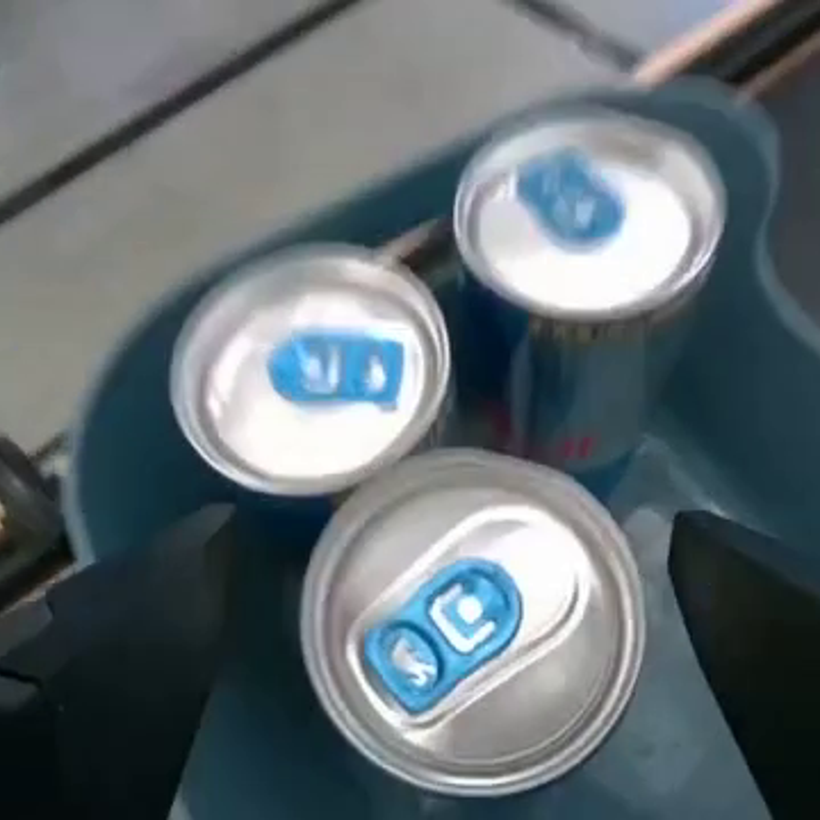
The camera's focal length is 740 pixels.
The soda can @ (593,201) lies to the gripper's right.
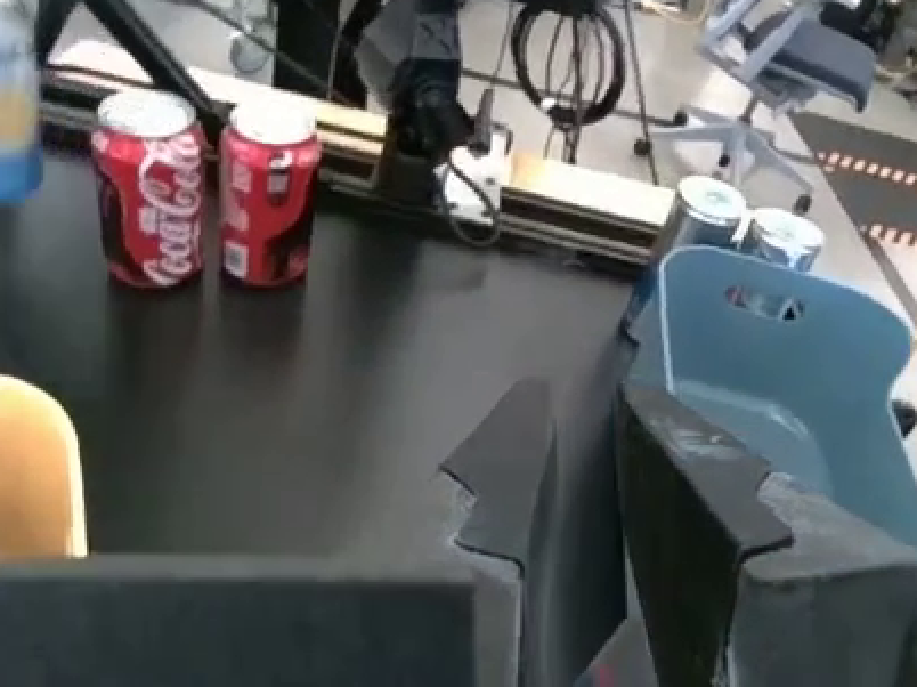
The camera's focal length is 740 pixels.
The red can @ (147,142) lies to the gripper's left.
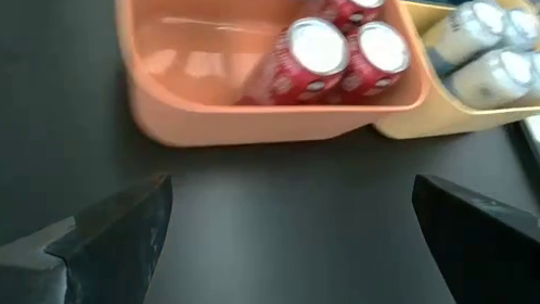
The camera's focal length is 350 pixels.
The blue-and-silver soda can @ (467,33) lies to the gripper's right.
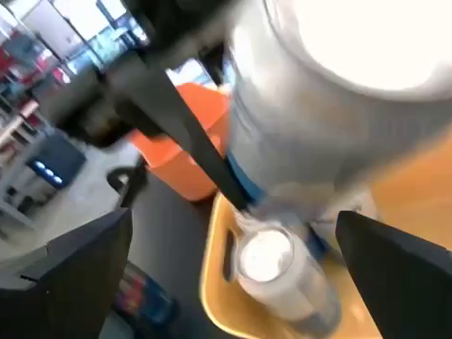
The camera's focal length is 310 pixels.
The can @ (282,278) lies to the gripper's right.
